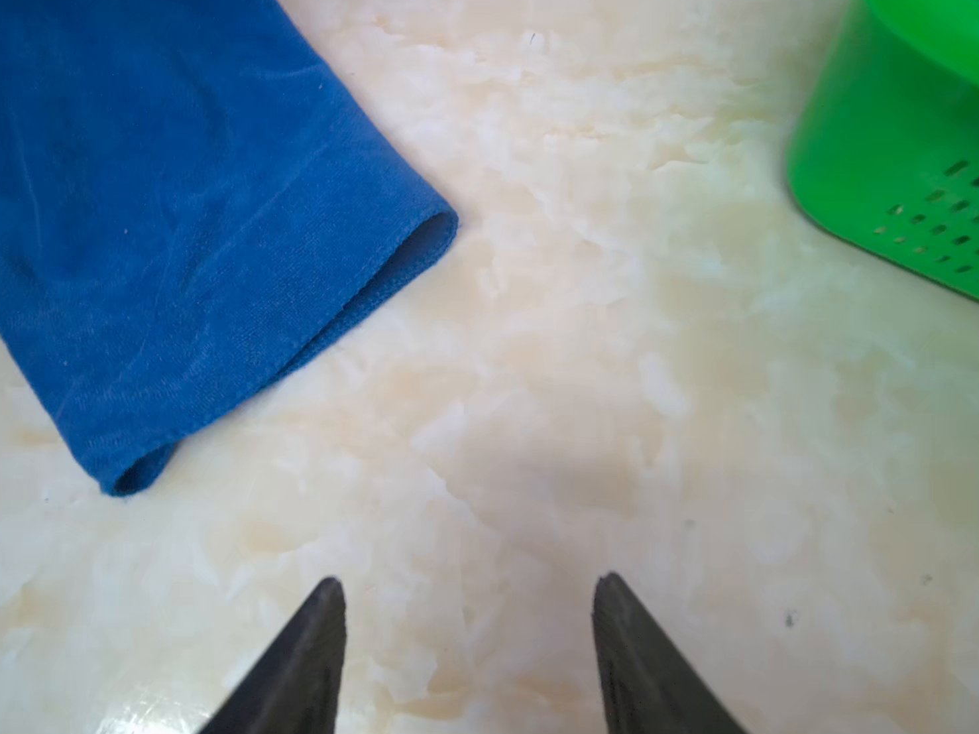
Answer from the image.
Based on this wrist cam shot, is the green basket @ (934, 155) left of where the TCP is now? no
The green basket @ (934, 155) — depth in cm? I'd say 13.6 cm.
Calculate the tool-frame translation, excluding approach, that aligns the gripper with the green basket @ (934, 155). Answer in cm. Go 14.5 cm right and 7.6 cm up.
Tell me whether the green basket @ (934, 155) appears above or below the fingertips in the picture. The green basket @ (934, 155) appears above the fingertips in the picture.
